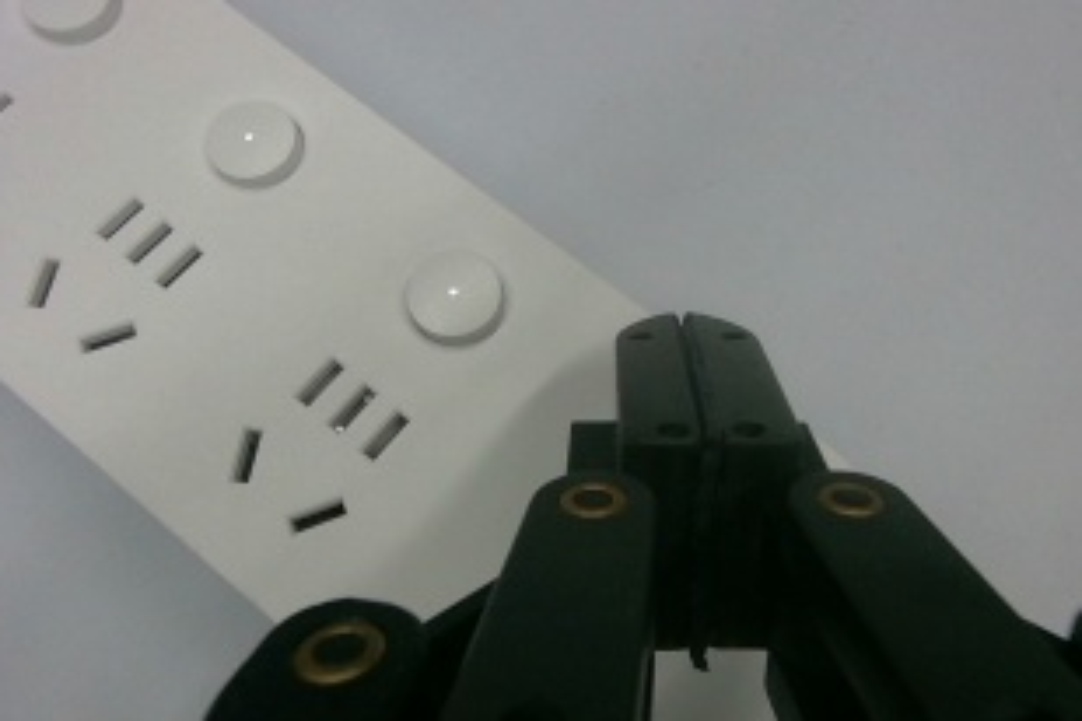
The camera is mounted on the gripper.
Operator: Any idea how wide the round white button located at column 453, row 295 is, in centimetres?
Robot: 1.4 centimetres.
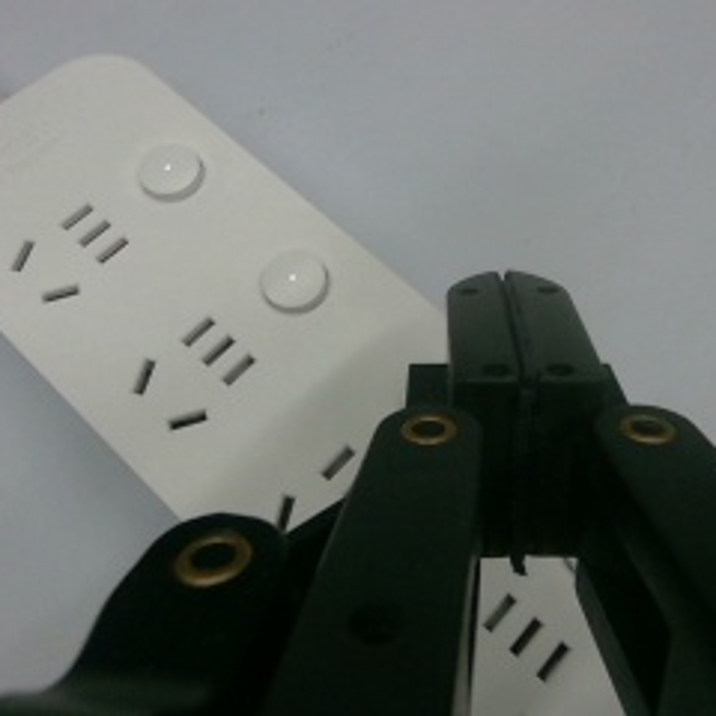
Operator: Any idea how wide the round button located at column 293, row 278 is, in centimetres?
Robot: 1.4 centimetres.
